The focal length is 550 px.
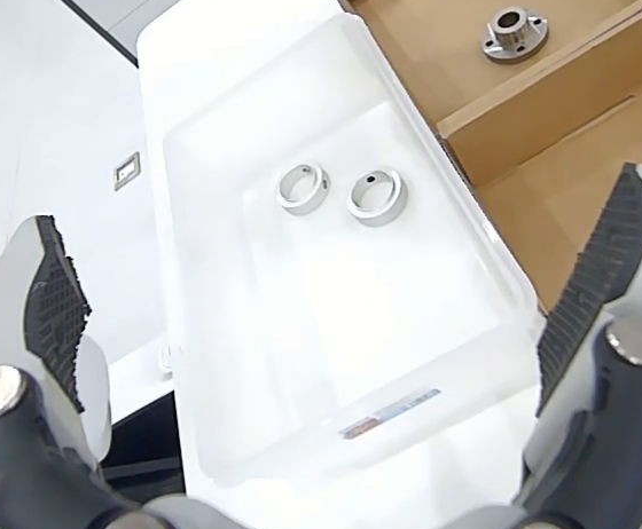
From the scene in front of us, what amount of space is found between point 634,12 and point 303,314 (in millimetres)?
315

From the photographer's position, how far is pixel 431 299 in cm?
38.6

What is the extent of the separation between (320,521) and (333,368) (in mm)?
95

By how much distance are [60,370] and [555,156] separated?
0.36 metres

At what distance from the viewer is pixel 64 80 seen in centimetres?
259.1

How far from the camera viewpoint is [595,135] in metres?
0.37

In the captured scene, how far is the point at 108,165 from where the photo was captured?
2.05 metres

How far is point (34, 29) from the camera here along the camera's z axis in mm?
3138

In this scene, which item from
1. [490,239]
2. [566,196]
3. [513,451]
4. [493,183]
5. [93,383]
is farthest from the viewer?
[93,383]

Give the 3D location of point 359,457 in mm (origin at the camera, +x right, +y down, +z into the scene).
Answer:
(21, 119, 362)

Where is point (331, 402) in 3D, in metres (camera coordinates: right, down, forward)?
(0.004, 0.094, 0.396)

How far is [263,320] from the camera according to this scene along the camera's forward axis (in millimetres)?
458

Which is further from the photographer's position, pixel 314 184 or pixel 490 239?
pixel 314 184

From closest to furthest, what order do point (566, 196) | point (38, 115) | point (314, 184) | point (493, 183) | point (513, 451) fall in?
point (513, 451) → point (566, 196) → point (493, 183) → point (314, 184) → point (38, 115)

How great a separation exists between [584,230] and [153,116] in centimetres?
54.0

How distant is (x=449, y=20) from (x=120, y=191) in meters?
1.67

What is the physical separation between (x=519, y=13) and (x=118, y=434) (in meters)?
0.84

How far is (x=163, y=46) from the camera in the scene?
0.76 metres

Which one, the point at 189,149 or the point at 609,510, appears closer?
the point at 609,510

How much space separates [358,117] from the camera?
49.4 cm

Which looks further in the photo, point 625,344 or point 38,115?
point 38,115

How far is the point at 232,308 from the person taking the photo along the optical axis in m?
0.47

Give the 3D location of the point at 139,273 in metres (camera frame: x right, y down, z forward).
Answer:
(-0.558, 0.023, 1.694)
